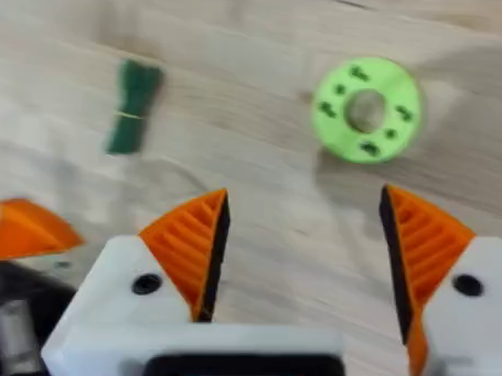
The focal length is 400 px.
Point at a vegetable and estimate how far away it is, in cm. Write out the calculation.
Location: (135, 106)
Edge pixels: (128, 153), (143, 64)
Size in pixels = sqrt((143 - 128)^2 + (153 - 64)^2) = 90 px
True size ≈ 9.2 cm
Depth = focal length * true size / size in pixels = 400 * 9.2 / 90 = 40.9 cm
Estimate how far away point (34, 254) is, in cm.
25.9
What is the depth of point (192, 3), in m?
0.385
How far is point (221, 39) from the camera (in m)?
0.381
